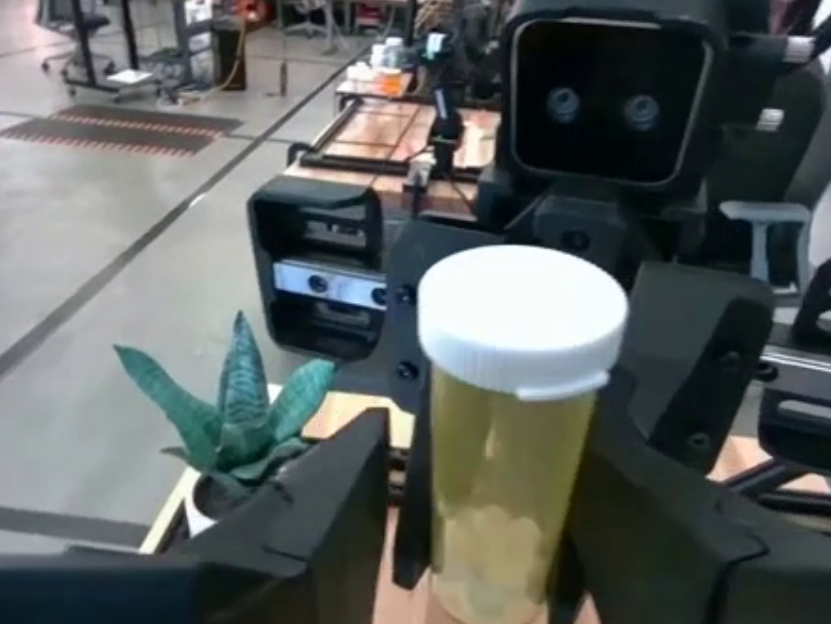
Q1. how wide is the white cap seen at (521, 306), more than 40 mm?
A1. no

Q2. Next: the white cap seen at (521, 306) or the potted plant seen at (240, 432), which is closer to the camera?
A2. the white cap

